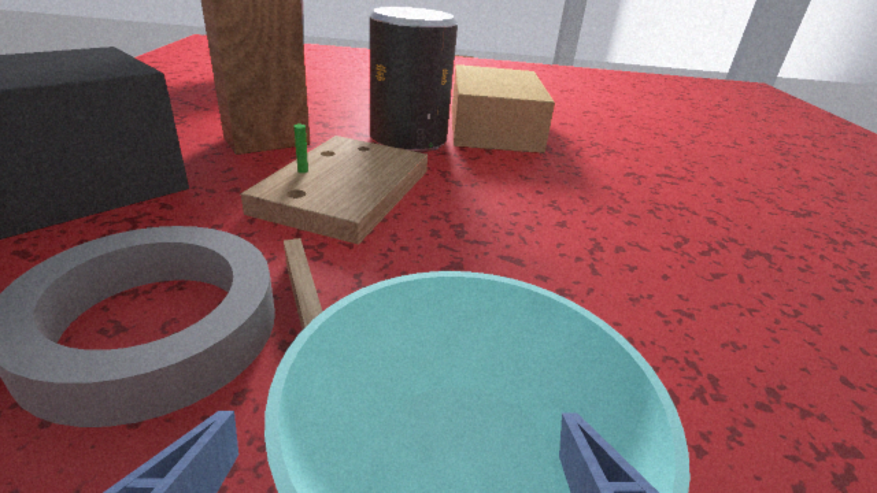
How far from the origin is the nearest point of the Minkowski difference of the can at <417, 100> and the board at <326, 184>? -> 2.5 cm
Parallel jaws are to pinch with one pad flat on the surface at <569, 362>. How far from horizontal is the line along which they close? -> 36°
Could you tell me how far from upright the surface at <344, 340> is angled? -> 26°
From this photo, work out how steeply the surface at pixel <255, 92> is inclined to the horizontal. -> 90°
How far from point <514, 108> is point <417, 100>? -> 9.2 cm
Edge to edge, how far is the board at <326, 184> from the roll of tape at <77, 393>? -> 5.3 cm
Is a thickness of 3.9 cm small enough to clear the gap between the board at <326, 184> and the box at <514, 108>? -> yes
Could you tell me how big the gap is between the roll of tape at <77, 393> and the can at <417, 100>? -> 20.2 cm
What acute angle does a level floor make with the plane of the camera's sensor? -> 57°
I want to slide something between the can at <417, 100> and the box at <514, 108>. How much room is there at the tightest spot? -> 0.6 cm
